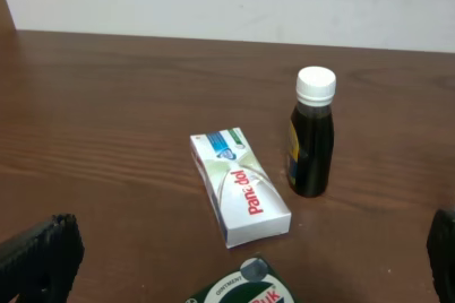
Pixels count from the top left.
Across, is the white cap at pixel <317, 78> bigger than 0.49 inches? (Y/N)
Y
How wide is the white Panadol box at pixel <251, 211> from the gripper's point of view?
It's about 1.9 inches across.
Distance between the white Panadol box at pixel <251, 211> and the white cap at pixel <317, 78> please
Best guess: 4.4 inches.
